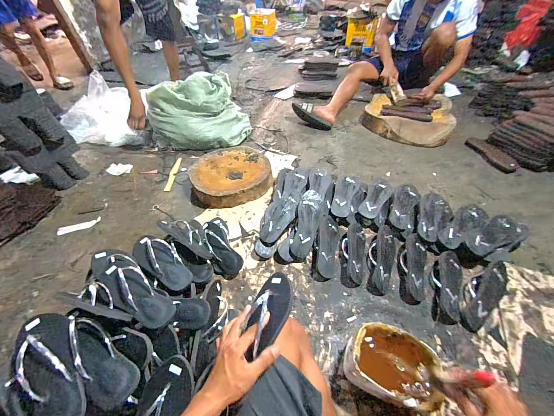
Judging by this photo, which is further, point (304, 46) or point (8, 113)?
point (304, 46)

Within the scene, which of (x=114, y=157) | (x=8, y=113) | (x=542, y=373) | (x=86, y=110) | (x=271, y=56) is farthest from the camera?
(x=271, y=56)

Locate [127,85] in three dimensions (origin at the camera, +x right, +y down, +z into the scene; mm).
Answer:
(-768, -632, 1242)

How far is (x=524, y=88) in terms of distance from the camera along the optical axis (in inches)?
45.66

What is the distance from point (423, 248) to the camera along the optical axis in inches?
32.62

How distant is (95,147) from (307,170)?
1.261m

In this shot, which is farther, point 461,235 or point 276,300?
point 461,235

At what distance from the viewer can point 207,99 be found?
4.326 ft

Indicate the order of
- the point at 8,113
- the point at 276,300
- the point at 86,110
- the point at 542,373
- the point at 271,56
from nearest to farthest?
the point at 276,300 < the point at 542,373 < the point at 8,113 < the point at 86,110 < the point at 271,56

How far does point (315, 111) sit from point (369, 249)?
90.0 centimetres

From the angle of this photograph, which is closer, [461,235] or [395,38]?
[461,235]

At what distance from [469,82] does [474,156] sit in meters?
0.813

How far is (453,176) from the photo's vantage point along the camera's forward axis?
3.676ft

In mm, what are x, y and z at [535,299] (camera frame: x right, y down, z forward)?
(782, 277, 732)

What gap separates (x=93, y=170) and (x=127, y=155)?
180mm

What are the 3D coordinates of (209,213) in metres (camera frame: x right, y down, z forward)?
(-0.280, 0.024, 1.010)

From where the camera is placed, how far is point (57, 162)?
3.849 ft

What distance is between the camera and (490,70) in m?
1.566

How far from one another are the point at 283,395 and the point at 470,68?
2.197 meters

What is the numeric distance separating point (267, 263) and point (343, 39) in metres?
2.287

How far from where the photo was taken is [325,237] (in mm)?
845

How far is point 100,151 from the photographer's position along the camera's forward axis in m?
1.408

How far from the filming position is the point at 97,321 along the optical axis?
0.516m
